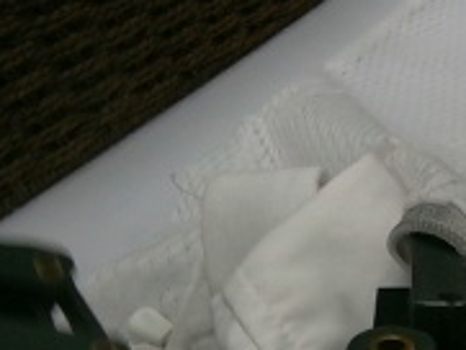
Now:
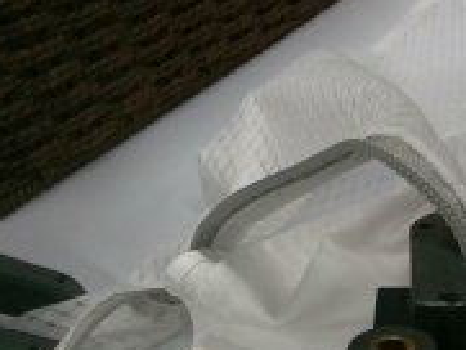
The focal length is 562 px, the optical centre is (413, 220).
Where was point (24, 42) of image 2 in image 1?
out of view
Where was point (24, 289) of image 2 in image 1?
moved
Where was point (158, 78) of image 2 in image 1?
[138, 84]
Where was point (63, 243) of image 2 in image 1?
hidden
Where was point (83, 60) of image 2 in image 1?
[55, 67]
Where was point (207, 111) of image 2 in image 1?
[191, 119]
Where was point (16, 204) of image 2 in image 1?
out of view
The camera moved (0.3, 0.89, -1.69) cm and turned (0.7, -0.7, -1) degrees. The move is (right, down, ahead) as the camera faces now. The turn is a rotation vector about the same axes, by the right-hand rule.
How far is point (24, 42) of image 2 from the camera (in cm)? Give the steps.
Match in image 1: out of view, so can't triangulate
Estimated depth: about 23.9 cm
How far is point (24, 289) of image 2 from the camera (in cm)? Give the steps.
Match in image 1: it moved, so can't triangulate
Estimated depth: about 20.0 cm
